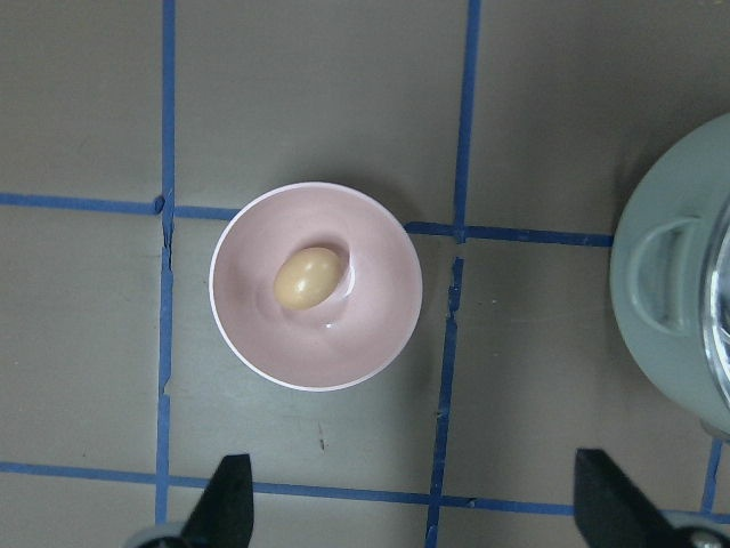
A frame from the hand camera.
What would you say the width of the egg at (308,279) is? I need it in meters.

Around 0.056 meters across.

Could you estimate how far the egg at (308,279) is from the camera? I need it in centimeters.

Approximately 39.5 centimeters.

